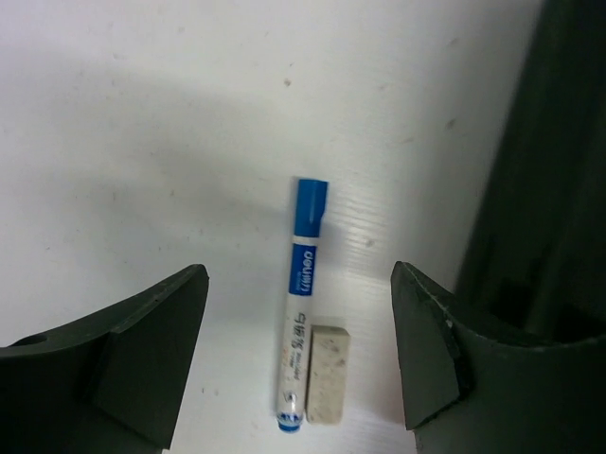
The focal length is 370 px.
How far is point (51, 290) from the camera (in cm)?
20.6
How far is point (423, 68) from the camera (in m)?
0.207
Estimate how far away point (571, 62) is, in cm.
15.9
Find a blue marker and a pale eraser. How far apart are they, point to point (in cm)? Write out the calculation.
Blue marker: at (301, 331), depth ≈ 20.3 cm
Pale eraser: at (327, 374), depth ≈ 20.9 cm
Difference across the image ≈ 3.0 cm
Depth difference = 20.9 - 20.3 = 0.6 cm
Total distance = √(difference across the image² + depth difference²) = √(3.0² + 0.6²) = 3.1 cm
